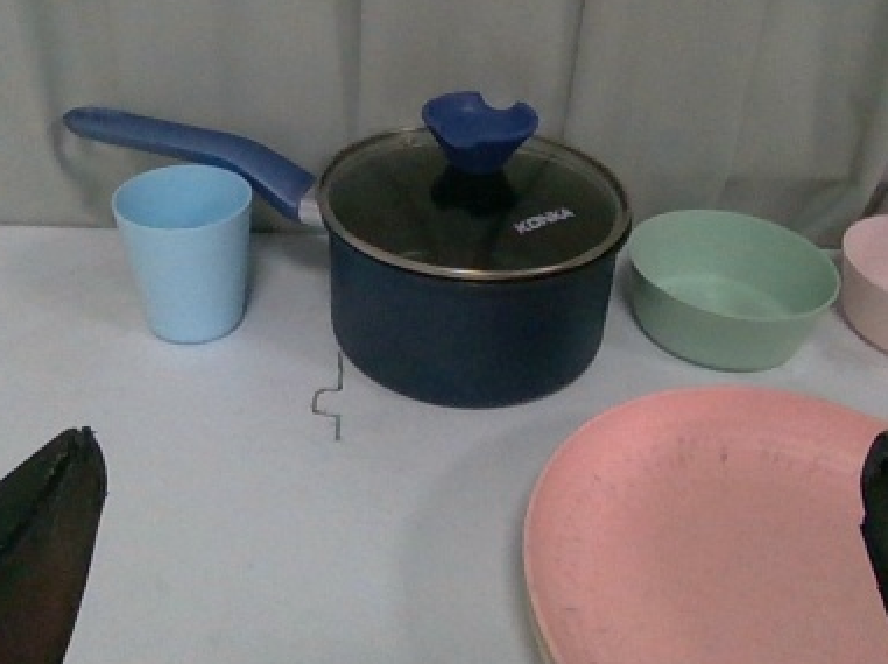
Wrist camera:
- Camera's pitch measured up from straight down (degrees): 54
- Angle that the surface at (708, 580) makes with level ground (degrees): 1
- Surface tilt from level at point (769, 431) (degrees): 43
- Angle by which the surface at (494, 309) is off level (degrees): 83
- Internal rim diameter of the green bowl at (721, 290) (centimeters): 10.9
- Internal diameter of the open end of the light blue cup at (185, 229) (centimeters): 6.8
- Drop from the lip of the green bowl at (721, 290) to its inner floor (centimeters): 4.3
